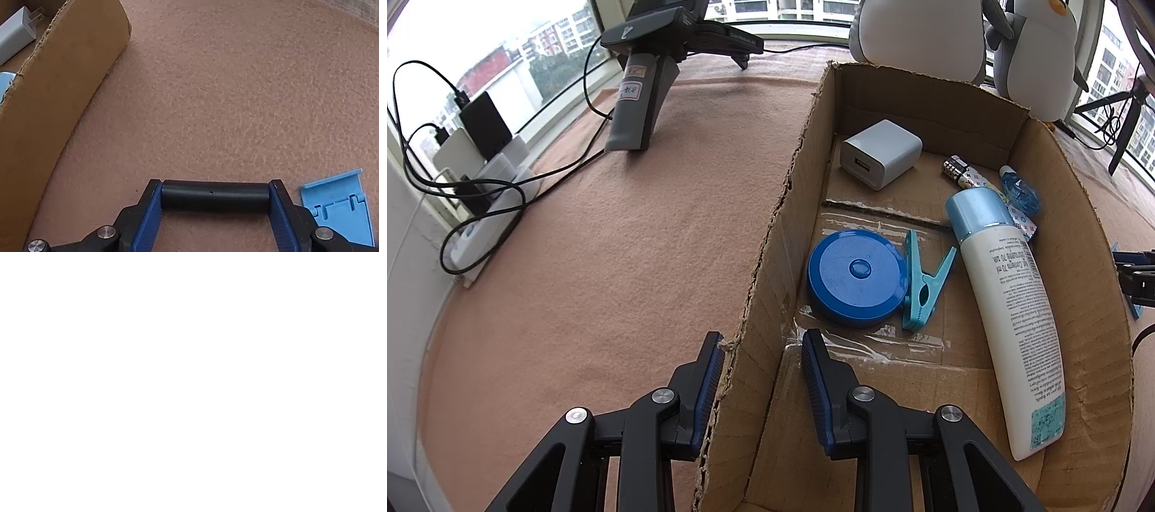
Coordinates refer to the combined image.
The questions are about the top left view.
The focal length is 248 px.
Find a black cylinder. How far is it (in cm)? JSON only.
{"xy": [215, 196], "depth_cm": 11.0}
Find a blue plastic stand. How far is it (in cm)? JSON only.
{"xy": [339, 211], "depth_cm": 11.2}
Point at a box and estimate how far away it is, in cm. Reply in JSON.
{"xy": [53, 92], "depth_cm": 10.7}
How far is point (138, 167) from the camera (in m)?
0.13
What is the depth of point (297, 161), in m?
0.13
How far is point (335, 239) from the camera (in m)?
0.07
